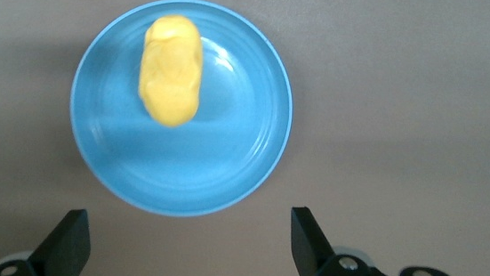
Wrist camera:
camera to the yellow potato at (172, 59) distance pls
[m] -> 0.266 m
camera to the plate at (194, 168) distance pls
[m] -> 0.332 m
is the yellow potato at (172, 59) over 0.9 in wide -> Yes
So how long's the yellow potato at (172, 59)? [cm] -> 8.9 cm
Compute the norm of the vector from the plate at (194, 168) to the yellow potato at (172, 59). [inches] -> 4.7 in
